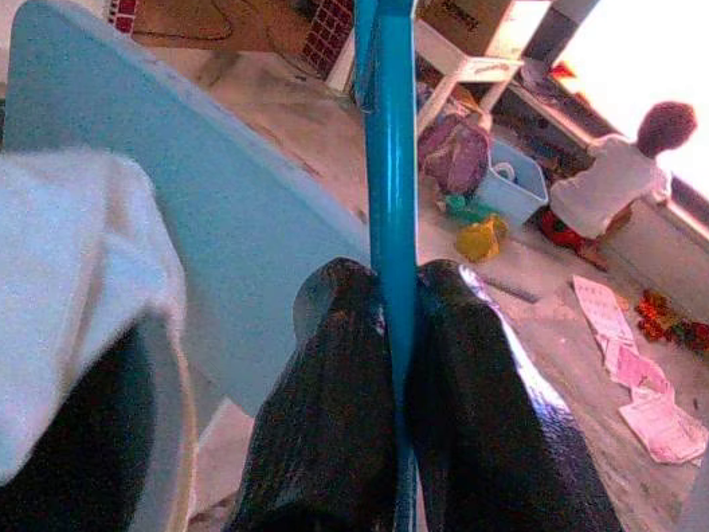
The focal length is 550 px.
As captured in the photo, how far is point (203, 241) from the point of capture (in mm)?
400

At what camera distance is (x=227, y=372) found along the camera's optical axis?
0.435 metres

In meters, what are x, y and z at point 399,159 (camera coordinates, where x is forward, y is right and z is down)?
(0.089, 0.008, -0.018)

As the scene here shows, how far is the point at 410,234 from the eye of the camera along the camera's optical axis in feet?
0.286

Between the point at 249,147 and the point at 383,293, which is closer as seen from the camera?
the point at 383,293

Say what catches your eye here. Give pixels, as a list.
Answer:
- blue hanger (390, 202)
- person (619, 182)

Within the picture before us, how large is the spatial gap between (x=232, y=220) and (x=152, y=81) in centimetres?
11.6

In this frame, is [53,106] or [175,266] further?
[53,106]

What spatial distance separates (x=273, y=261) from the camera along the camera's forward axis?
38.0cm

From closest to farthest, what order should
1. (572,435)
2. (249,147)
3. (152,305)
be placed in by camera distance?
(572,435), (152,305), (249,147)

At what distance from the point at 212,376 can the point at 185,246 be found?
0.369ft

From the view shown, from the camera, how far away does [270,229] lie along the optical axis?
374mm

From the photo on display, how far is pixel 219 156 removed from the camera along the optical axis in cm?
37.5

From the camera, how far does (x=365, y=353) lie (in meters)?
0.069

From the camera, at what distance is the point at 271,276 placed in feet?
1.259

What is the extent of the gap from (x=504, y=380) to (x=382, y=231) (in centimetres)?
3.2

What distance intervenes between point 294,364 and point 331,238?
0.292m

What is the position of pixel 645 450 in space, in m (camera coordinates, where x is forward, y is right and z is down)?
(1.400, 0.747, 0.474)
